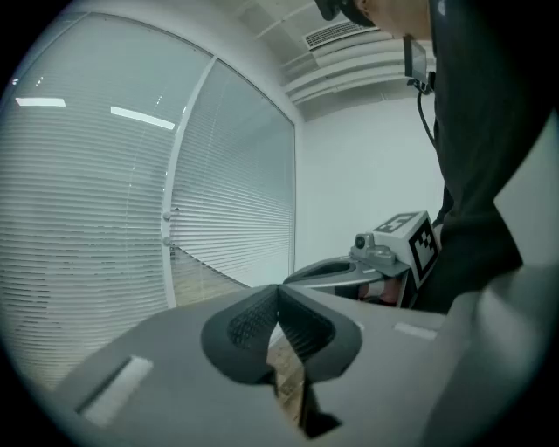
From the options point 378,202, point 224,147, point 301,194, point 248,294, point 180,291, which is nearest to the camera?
point 248,294

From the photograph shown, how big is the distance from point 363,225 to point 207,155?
0.962 meters

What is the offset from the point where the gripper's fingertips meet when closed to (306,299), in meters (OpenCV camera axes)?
(0.009, -0.004, -0.033)

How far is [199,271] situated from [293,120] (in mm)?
1304

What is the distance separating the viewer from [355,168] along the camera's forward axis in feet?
2.776

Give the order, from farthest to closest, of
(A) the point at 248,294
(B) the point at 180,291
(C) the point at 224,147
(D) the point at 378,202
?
(D) the point at 378,202 > (C) the point at 224,147 > (B) the point at 180,291 > (A) the point at 248,294

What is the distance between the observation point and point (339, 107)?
3.087ft

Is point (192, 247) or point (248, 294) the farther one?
point (192, 247)

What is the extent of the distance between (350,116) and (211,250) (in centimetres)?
142.0

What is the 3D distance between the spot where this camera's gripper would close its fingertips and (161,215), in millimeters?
497

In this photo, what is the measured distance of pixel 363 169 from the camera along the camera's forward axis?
814mm

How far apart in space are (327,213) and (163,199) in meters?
0.928

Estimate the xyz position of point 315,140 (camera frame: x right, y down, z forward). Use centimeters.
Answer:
(31.1, -71.3, 102.9)

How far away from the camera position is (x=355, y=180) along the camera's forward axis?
84.1cm

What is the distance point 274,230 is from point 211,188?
1.469 ft

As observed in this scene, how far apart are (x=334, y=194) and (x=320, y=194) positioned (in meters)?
0.111

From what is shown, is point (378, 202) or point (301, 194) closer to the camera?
point (378, 202)

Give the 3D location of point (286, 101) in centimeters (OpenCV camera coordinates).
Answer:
(5.2, -107.0, 92.7)

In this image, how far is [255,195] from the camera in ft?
2.279

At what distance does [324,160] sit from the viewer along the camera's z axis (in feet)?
3.191

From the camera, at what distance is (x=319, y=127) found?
3.366 ft

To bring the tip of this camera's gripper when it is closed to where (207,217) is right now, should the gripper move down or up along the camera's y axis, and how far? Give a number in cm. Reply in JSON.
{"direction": "up", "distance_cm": 7.1}

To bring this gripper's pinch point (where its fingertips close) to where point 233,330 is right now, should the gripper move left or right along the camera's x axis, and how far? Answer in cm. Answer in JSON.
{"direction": "left", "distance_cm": 3.2}

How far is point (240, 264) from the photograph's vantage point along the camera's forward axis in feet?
2.020

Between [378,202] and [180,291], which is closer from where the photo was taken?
[180,291]

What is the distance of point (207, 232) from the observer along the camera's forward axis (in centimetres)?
49.1

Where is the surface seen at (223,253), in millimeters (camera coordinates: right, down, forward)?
(-251, 139, 546)
